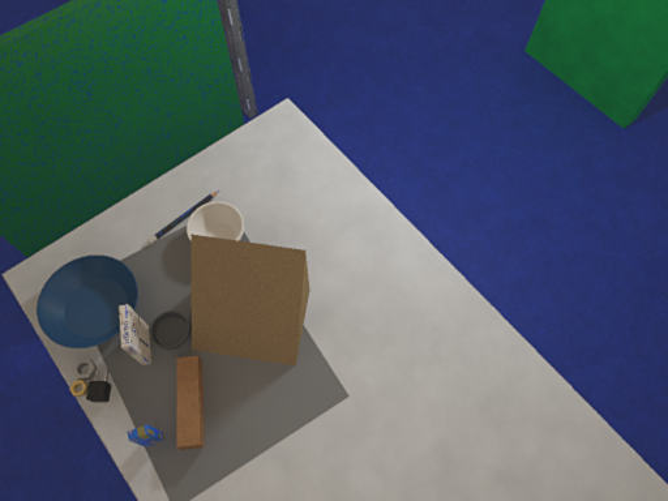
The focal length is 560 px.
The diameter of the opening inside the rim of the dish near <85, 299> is 14 cm.
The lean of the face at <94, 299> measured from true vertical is 90°.
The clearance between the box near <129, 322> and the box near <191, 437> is 4 cm.
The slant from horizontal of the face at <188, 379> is 0°.
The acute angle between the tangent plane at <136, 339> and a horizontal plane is 89°.
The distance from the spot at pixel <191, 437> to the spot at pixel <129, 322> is 16 cm.
